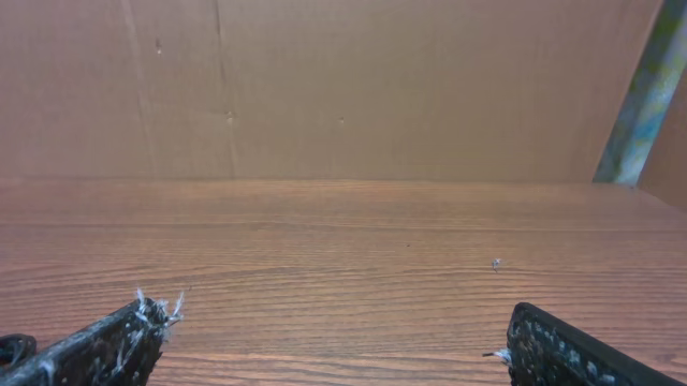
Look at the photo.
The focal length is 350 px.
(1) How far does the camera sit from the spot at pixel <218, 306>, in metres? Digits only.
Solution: 0.349
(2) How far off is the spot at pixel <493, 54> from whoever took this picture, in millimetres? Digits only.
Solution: 552
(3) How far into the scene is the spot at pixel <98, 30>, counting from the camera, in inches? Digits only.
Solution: 21.0
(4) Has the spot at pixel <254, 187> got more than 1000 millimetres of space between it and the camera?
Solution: no
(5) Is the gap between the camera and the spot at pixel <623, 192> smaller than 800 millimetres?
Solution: yes
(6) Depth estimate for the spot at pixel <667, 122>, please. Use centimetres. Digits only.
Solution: 58.9
